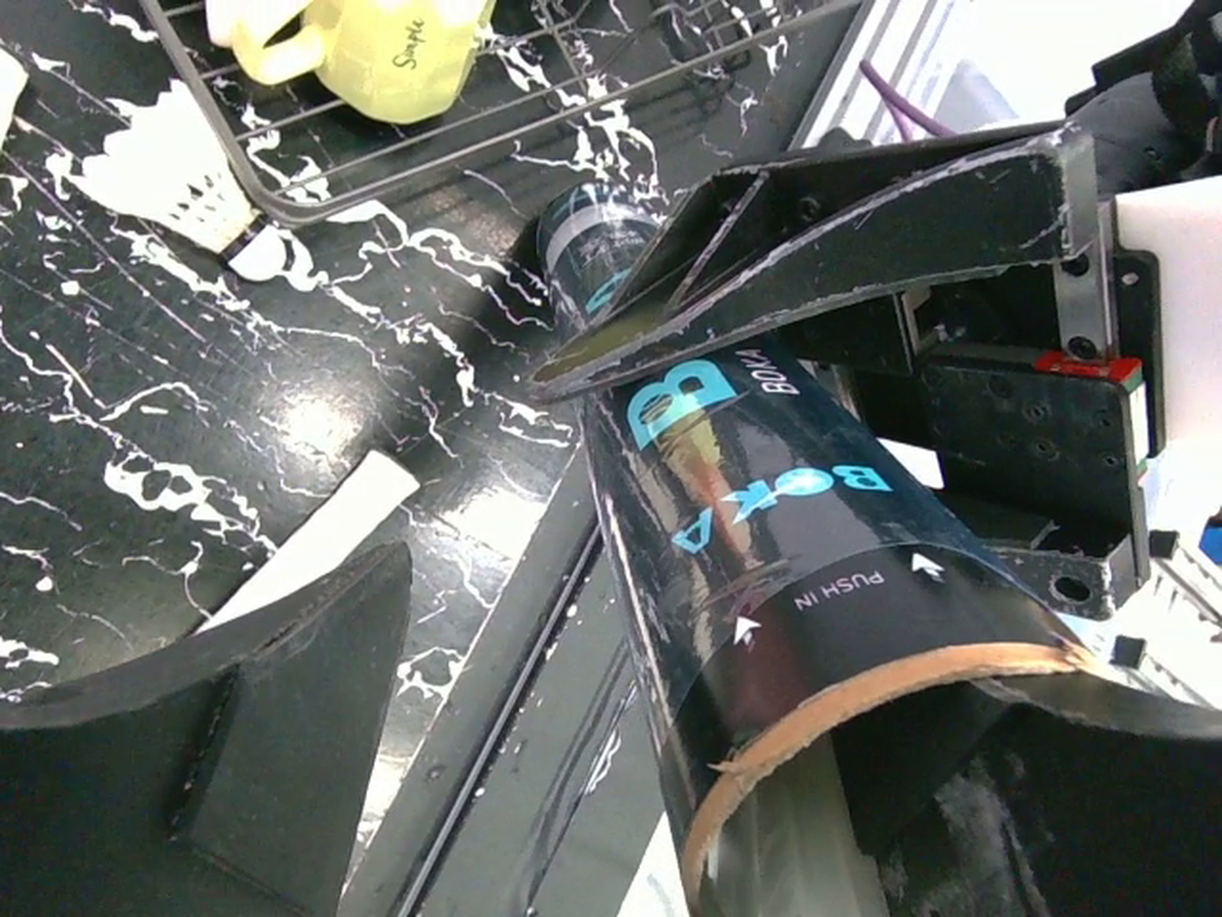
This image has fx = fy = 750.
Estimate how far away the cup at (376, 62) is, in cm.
33.2
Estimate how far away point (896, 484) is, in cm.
11.7
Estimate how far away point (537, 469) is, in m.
0.440
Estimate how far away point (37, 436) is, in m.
0.334
